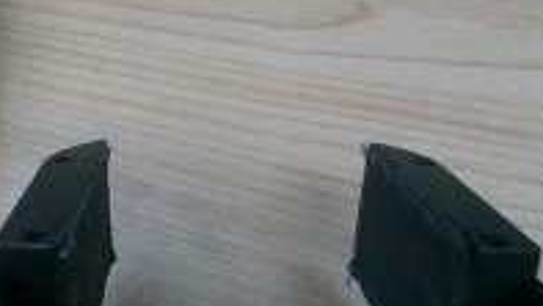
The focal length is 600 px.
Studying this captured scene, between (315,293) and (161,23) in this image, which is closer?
(315,293)

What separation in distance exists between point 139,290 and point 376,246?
48 mm

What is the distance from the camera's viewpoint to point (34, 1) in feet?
0.508

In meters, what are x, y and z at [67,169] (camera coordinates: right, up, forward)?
(-0.030, -0.002, 0.086)

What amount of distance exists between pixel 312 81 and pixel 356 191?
0.102 feet

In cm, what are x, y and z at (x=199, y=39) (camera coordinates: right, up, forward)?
(-1.9, 2.9, 15.3)

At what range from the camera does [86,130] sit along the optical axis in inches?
5.28

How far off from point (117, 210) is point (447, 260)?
7.2 centimetres

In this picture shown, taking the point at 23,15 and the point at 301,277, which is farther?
the point at 23,15

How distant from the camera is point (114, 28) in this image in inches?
5.98

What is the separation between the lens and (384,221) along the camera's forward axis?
9.1cm

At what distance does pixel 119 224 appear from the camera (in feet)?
0.400

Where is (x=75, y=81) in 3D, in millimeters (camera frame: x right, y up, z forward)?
(-48, 18, 141)

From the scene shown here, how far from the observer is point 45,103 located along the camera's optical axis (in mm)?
137

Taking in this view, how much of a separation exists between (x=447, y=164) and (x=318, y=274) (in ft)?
0.133

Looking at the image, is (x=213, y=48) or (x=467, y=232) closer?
(x=467, y=232)

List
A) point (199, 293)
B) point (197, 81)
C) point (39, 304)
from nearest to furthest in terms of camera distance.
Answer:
point (39, 304)
point (199, 293)
point (197, 81)

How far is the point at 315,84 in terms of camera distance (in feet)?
0.486

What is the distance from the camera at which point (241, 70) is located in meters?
0.148

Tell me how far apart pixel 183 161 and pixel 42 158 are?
3.2cm

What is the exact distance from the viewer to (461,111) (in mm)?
148

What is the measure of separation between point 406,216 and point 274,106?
6.4cm

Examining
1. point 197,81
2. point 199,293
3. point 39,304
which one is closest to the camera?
point 39,304
